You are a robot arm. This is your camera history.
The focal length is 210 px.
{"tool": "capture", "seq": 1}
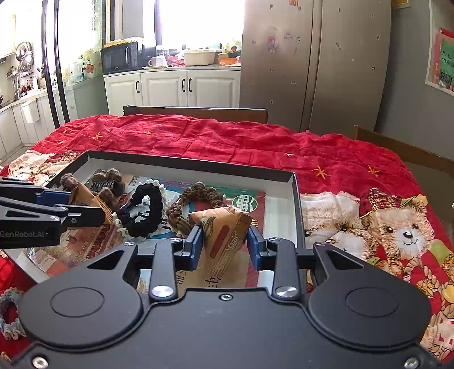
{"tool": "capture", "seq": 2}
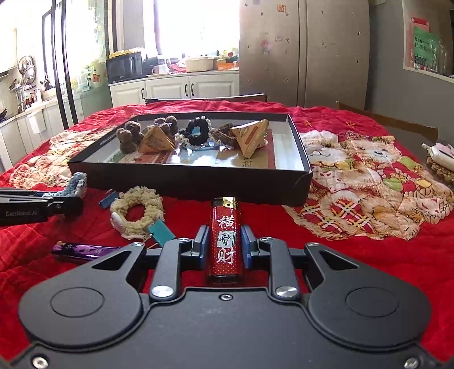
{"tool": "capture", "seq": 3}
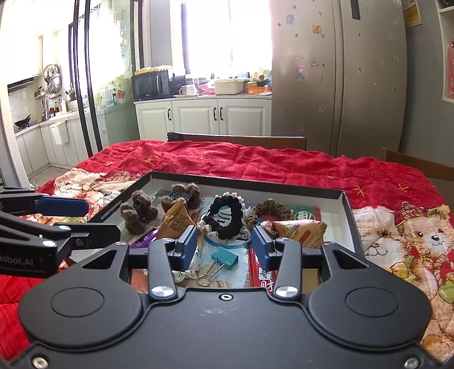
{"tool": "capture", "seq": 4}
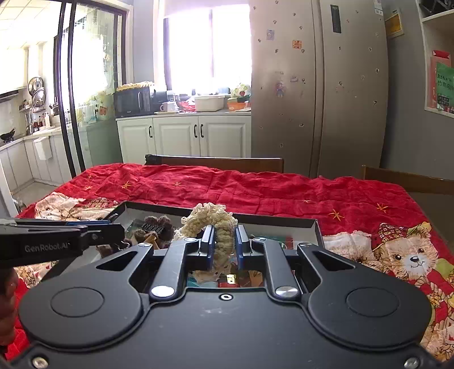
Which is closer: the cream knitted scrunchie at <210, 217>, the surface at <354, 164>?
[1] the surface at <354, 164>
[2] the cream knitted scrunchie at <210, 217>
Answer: 2
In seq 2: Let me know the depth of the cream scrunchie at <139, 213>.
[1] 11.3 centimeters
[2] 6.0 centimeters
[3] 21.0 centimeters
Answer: 3
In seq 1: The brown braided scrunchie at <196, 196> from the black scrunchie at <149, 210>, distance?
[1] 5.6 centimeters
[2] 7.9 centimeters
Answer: 1
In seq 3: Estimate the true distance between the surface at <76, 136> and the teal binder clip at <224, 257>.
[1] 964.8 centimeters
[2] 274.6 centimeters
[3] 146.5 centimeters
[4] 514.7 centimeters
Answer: 2
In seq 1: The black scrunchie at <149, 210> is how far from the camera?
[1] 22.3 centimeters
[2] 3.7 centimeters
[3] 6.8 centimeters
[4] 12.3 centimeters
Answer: 1
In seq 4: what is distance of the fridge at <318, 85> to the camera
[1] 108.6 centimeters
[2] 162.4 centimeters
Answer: 1
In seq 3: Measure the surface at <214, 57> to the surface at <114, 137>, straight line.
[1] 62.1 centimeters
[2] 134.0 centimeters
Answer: 2
